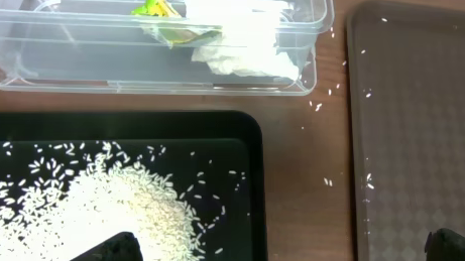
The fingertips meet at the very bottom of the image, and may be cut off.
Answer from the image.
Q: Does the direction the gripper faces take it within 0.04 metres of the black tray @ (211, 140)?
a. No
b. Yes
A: a.
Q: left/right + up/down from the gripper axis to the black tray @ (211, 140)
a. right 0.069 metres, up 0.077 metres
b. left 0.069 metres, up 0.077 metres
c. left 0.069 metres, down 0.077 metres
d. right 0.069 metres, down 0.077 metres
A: c.
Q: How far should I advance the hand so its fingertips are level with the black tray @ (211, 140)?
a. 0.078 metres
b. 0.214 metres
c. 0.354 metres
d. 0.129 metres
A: b.
